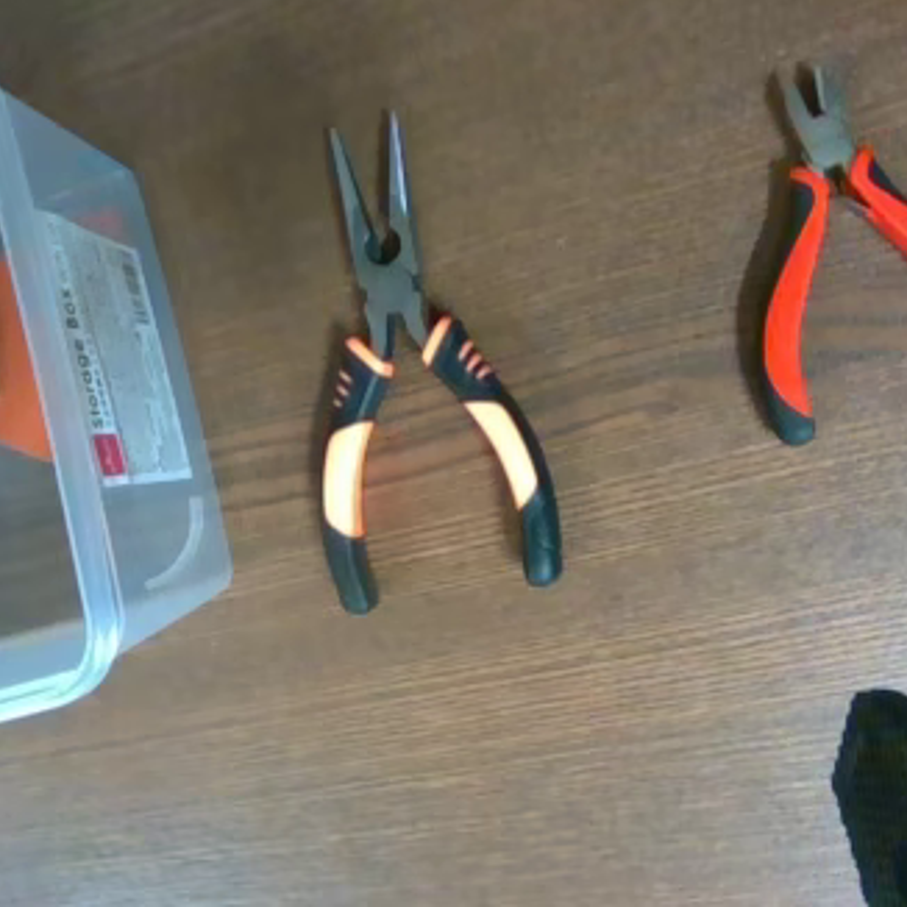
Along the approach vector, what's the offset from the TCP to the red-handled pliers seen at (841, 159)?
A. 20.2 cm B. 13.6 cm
A
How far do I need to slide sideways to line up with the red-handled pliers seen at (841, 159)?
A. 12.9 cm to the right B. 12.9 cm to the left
A
